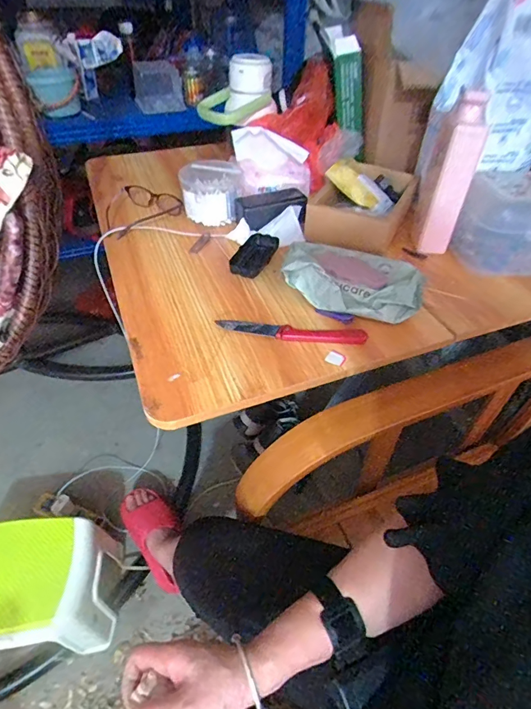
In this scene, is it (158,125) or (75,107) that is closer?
(75,107)

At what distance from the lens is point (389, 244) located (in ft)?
2.360

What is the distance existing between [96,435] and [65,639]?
0.584 metres

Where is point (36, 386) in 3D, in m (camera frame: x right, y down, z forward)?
(-0.733, 0.102, 1.325)

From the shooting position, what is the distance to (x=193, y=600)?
57.5 cm

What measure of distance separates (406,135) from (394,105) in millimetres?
64

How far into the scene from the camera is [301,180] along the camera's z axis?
2.756 ft

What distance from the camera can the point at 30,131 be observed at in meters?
0.722

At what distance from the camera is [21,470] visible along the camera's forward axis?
3.864ft

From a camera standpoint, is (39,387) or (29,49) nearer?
(39,387)

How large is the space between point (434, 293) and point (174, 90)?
4.503 feet

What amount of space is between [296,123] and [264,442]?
2.442 ft

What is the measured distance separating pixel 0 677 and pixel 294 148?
46.75 inches

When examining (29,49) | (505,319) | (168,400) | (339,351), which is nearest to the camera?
(168,400)

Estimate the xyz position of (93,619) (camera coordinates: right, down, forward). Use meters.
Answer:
(-0.332, 0.511, 0.798)

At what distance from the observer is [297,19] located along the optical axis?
1556 millimetres

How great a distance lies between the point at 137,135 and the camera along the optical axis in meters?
1.663

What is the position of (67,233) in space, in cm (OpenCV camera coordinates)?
(-73.1, -44.5, 152.7)

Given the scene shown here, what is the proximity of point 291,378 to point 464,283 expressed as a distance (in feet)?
1.169

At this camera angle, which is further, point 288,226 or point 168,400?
point 288,226

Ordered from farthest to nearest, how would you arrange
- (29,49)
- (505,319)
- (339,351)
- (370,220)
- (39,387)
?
(29,49), (39,387), (370,220), (505,319), (339,351)

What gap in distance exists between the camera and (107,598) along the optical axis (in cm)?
87.0

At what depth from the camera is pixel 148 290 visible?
637 mm
